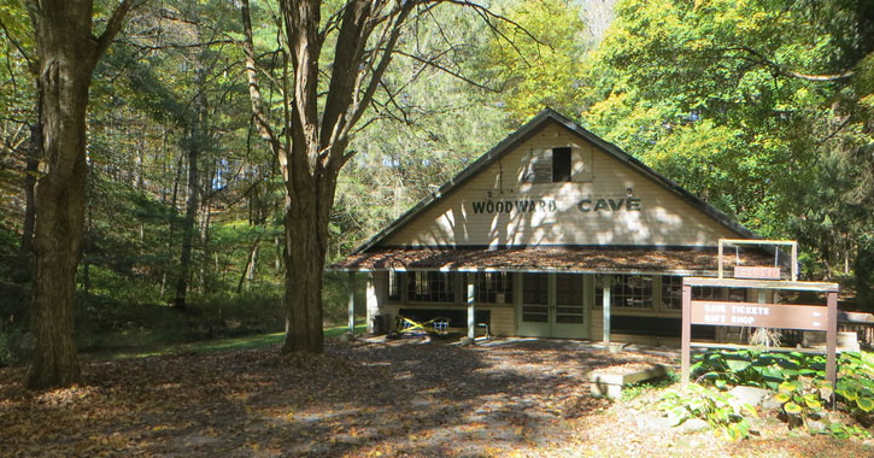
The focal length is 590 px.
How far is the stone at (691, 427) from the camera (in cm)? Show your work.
Edges: (676, 428), (708, 424)
Actual size ≈ 37.0 cm
Size in the image = √((708 − 676)² + (428 − 424)²) = 32 px
Distance = focal length × actual size ÷ size in the image = 590 × 37.0 ÷ 32 = 682.2 cm
